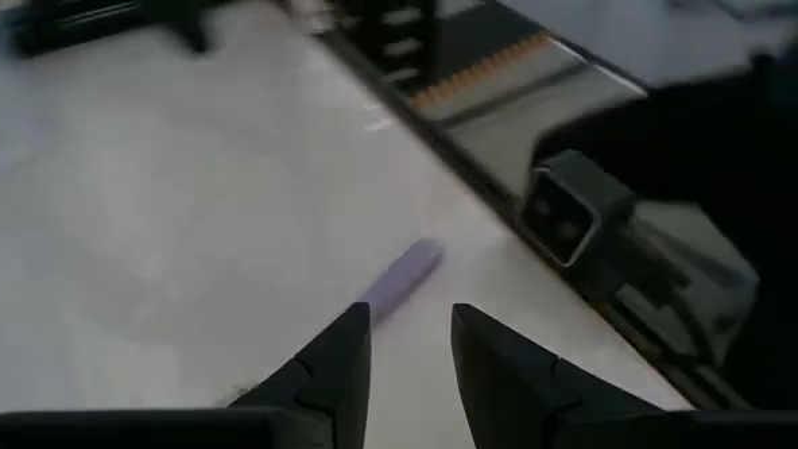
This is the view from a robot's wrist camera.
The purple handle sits 132 mm from the gripper's fingertips.
